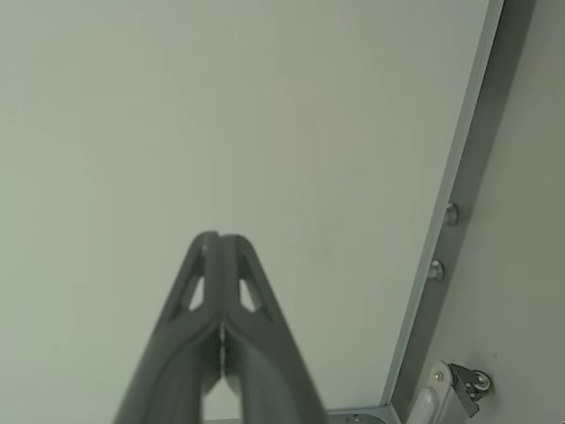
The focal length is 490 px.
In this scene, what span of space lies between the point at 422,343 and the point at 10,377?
755 mm

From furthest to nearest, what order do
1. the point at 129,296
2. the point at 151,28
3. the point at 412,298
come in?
the point at 412,298
the point at 129,296
the point at 151,28

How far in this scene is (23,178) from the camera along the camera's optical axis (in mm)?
613

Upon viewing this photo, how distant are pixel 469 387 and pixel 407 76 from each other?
18.30 inches

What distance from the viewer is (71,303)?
0.72 metres

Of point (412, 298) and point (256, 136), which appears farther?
point (412, 298)

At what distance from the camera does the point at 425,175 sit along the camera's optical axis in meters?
0.76

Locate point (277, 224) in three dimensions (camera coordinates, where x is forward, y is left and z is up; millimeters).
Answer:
(746, 8, -20)

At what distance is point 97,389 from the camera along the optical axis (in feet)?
2.67

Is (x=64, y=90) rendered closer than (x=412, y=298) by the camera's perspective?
Yes

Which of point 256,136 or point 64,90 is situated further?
point 256,136

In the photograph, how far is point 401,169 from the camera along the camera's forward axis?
0.75 meters

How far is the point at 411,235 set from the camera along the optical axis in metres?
0.81

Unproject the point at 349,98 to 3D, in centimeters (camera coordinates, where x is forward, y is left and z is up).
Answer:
(67.5, -8.8, 15.2)

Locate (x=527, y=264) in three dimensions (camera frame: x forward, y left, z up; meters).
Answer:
(0.719, -0.330, -0.072)

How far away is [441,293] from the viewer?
3.044ft

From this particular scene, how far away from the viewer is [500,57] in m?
0.76

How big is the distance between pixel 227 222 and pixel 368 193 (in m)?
0.21

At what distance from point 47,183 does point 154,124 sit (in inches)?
6.68

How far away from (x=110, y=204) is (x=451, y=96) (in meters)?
0.50

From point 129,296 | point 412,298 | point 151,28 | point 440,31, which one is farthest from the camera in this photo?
point 412,298

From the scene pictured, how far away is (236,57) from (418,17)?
234 mm

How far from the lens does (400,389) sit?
3.496 ft
